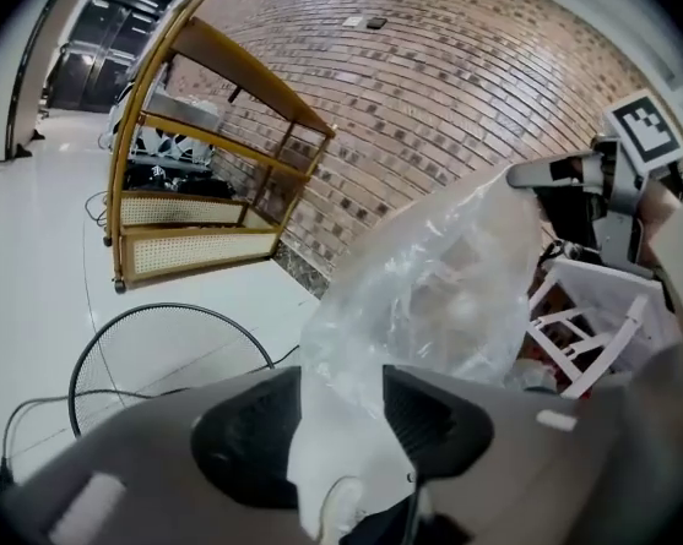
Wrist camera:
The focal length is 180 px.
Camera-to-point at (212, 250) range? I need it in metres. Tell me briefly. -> Depth: 0.557m.
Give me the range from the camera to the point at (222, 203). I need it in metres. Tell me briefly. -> It's 0.758m away.
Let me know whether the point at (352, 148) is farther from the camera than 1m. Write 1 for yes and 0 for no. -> 0
